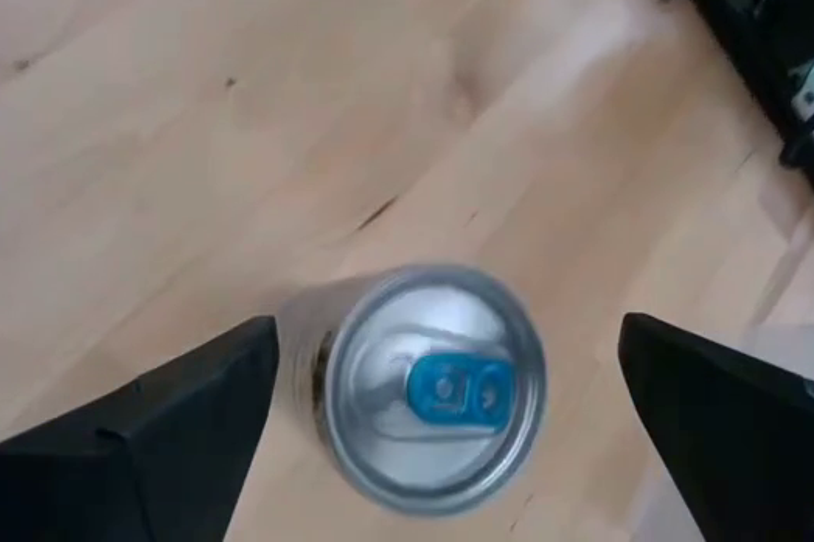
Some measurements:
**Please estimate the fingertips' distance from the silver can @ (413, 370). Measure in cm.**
Roughly 1.2 centimetres.

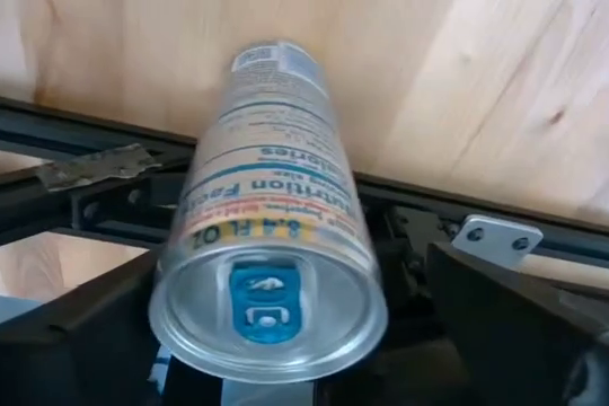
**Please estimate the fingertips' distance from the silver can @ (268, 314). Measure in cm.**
Roughly 3.0 centimetres.

